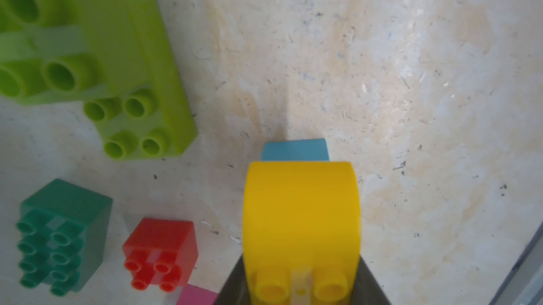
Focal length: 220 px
<question>Please state the horizontal and vertical adjustment that aligns the gripper's axis with the pink square located at (193, 293).</question>
<answer>Adjust 73 millimetres left and 86 millimetres down.</answer>
<question>Please state the horizontal and vertical adjustment that aligns the gripper's axis with the yellow lego brick located at (300, 230).</question>
<answer>Adjust 2 millimetres right and 35 millimetres up.</answer>
<question>From the wrist camera view, is the red square located at (159, 248) on the gripper's left side? (yes/no)</question>
<answer>yes</answer>
